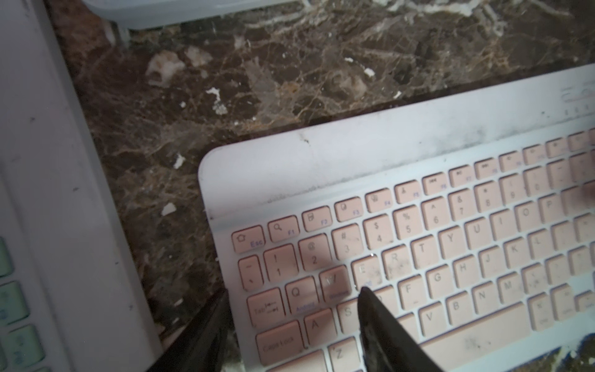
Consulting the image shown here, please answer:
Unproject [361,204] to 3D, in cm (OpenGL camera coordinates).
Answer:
(3.2, -1.0, -9.9)

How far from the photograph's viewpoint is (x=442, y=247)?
0.340ft

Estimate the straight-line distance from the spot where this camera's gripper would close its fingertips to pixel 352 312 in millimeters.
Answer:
28

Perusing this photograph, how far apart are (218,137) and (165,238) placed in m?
0.047

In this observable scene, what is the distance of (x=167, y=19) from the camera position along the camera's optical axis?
0.294 feet

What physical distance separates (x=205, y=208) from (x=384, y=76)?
11.0cm

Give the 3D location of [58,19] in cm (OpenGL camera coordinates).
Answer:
(-9.4, 6.1, -8.3)

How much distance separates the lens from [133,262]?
0.291ft

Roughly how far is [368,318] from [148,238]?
0.097 metres

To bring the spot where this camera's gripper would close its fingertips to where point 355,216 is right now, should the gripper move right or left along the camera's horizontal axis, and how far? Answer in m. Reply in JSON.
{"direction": "right", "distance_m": 0.029}

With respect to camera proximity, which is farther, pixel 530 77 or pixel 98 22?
pixel 530 77

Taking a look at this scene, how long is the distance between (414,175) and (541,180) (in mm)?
76

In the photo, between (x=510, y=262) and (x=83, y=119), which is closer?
(x=83, y=119)

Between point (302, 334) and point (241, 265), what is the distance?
40 mm

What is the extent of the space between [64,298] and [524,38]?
26.9cm

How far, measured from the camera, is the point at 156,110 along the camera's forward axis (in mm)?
90

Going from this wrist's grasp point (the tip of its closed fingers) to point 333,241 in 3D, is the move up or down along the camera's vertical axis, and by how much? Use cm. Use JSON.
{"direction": "up", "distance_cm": 2.5}

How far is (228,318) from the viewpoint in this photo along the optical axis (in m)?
0.093

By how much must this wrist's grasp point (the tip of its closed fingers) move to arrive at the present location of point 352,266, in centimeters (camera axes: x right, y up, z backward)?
(2.8, 1.3, -0.1)

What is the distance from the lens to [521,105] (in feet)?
0.385

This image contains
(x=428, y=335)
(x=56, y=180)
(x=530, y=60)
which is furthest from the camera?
(x=530, y=60)

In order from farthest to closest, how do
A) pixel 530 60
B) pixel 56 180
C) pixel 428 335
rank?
pixel 530 60 > pixel 428 335 > pixel 56 180

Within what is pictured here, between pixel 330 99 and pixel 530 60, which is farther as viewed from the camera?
pixel 530 60

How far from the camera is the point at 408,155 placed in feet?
0.344

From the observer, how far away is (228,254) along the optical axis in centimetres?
9.0

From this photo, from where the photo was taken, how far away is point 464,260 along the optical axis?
0.105m

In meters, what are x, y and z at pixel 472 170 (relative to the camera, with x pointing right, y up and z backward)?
(0.094, 0.005, -0.109)
